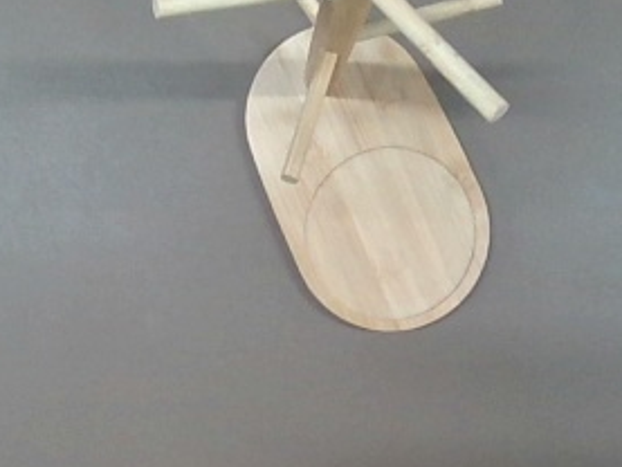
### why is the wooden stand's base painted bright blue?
It isn't blue, the base is a light natural wood color.

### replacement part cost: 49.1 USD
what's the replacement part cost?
The replacement part costs 49.1 USD.

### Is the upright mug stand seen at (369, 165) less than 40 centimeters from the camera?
Nope

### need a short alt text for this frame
A light wooden stand with round pegs and a flat base on a plain gray surface.

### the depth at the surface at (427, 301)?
62 centimeters

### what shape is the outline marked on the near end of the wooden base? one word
Circle

